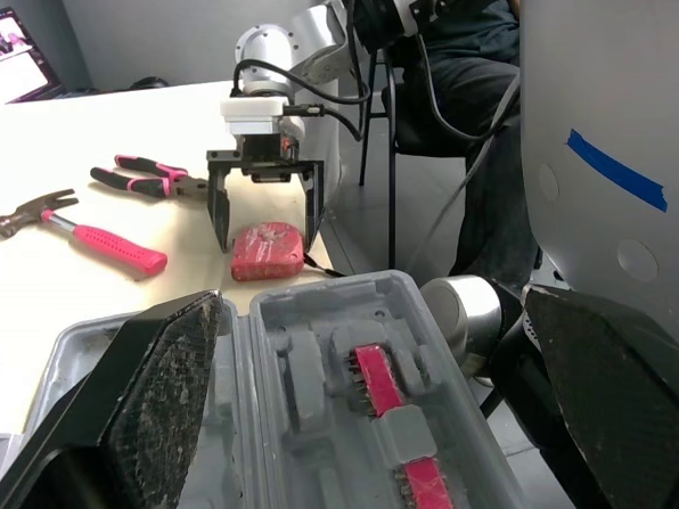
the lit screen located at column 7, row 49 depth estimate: 958 millimetres
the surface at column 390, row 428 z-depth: 232 millimetres
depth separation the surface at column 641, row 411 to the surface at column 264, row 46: 290 millimetres
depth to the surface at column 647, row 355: 66 millimetres
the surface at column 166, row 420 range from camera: 71 millimetres
